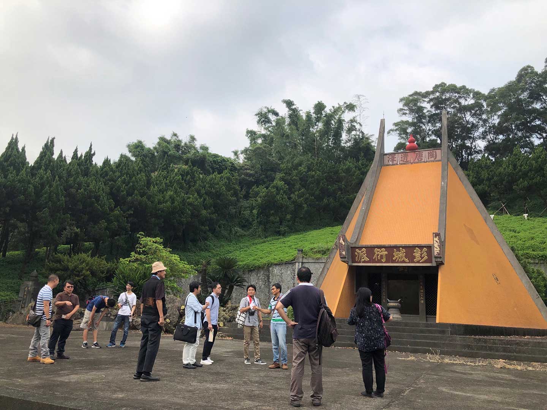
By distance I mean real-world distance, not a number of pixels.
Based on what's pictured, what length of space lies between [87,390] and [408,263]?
10.9m

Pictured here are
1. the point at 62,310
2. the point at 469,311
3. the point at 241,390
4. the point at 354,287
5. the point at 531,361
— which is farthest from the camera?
the point at 354,287

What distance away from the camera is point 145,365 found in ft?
17.0

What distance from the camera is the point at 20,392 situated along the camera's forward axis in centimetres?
427

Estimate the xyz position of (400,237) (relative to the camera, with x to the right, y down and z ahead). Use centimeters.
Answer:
(434, 111, 1454)

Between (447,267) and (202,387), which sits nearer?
(202,387)

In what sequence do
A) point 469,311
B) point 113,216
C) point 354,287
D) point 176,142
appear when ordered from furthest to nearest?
point 176,142 > point 113,216 > point 354,287 > point 469,311

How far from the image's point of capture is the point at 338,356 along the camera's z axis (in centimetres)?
915

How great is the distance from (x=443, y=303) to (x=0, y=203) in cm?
2354

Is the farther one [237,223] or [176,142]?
[176,142]

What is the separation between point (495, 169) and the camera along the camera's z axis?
34.1 metres

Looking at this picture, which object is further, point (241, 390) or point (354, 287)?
point (354, 287)

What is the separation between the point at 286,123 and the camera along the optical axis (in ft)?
176

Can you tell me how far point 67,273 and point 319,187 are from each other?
76.4ft

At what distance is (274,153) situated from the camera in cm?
5003

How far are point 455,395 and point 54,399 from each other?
4.41 m

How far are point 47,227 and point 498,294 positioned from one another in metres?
22.7

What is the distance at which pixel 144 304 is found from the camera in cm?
531

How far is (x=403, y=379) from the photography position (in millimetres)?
6180

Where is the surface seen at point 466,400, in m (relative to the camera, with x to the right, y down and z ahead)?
(2.19, 2.22, 4.80)

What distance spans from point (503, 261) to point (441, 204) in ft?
9.04

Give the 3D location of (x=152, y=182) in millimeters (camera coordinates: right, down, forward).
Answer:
(-9869, -1875, 34594)

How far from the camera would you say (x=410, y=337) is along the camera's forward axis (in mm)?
11359
